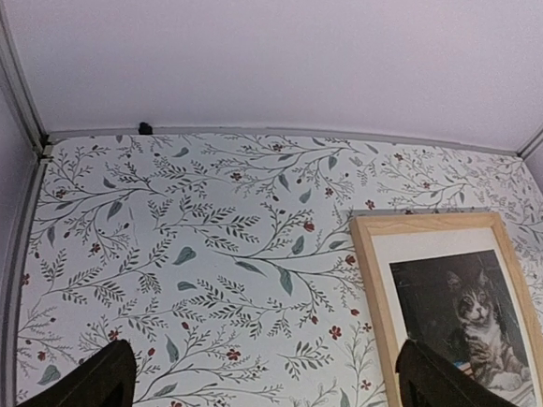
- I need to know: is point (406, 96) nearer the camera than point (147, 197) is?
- No
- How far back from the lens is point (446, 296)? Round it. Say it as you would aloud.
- Forty-two centimetres
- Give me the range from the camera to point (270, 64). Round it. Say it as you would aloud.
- Forty-four centimetres
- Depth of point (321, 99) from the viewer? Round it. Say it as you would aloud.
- Fifty-one centimetres
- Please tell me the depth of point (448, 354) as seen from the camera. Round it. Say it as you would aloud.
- Thirty-seven centimetres
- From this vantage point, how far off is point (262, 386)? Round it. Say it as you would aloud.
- Thirty-two centimetres
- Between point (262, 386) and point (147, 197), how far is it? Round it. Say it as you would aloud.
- Twenty-eight centimetres
